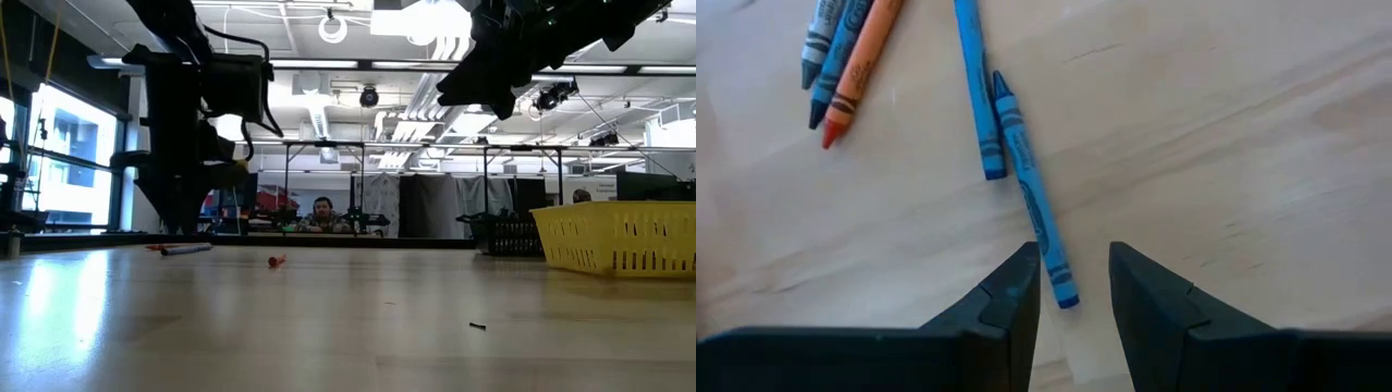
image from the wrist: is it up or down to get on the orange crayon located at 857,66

Up.

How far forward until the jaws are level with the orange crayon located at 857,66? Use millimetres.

54 millimetres.

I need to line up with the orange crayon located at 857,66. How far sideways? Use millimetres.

87 millimetres left.

